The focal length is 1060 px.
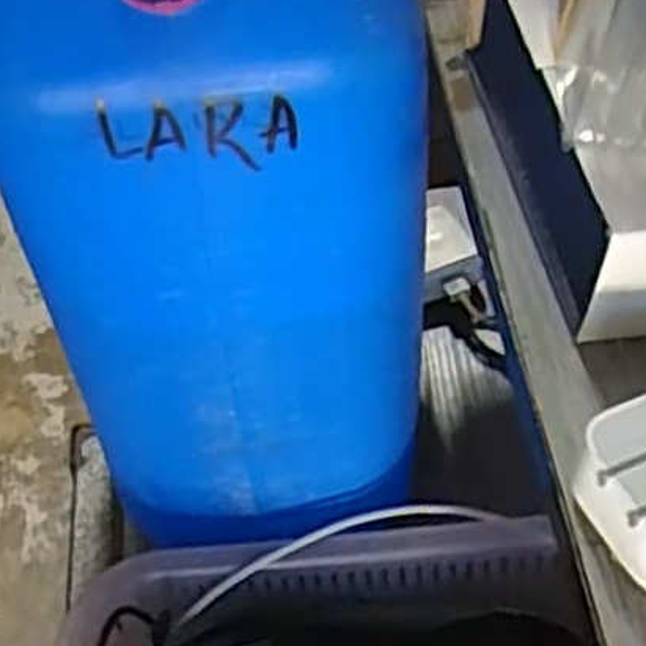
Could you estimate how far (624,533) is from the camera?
296 mm

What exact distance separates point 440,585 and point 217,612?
112 millimetres

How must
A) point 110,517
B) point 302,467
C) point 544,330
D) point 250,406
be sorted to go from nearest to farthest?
point 544,330
point 250,406
point 302,467
point 110,517

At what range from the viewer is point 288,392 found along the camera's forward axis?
469 mm

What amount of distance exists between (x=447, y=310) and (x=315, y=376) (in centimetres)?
25.8

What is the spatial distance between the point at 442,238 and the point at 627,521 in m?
0.437

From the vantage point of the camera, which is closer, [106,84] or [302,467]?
[106,84]

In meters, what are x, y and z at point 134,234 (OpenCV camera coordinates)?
(-0.069, -0.032, 0.385)

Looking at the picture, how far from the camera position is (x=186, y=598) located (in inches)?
21.60

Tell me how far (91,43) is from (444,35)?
181mm

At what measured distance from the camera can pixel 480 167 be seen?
16.01 inches

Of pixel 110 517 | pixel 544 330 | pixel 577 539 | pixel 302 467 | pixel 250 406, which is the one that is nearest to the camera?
pixel 577 539

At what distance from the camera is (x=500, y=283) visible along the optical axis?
37.3 centimetres

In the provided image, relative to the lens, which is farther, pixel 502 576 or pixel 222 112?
pixel 502 576

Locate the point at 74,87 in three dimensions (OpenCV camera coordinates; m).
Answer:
(-0.082, -0.078, 0.341)

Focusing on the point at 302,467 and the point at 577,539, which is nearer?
the point at 577,539

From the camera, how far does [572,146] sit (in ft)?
1.078

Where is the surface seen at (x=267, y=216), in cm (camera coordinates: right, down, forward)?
(-2.0, -3.9, 38.2)

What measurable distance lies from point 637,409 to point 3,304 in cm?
155.3

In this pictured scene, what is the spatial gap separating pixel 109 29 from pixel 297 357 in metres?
0.173

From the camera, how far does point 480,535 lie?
55.6 cm

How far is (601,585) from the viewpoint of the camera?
310mm

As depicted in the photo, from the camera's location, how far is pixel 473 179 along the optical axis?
1.328 feet
